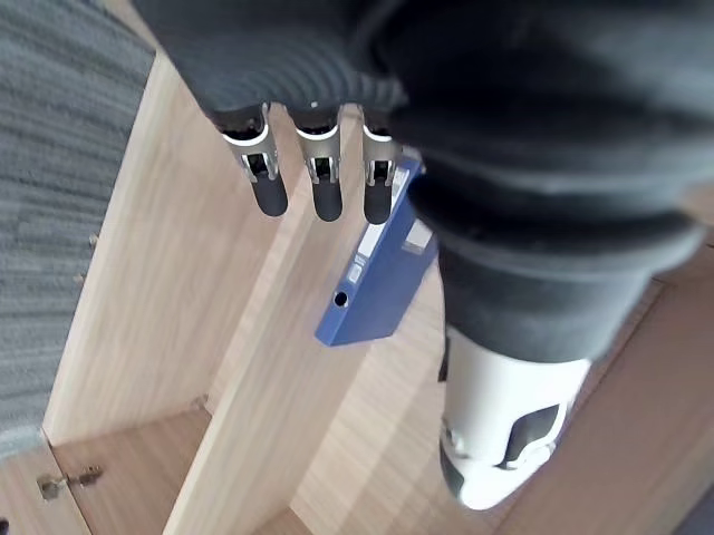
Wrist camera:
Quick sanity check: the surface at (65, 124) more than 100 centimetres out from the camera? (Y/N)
N
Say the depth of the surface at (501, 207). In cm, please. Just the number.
5.6
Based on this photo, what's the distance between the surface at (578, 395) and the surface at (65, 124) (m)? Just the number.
0.890
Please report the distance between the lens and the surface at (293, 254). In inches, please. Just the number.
16.1
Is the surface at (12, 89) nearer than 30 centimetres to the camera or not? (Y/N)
N
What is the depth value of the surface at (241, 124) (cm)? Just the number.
10.5
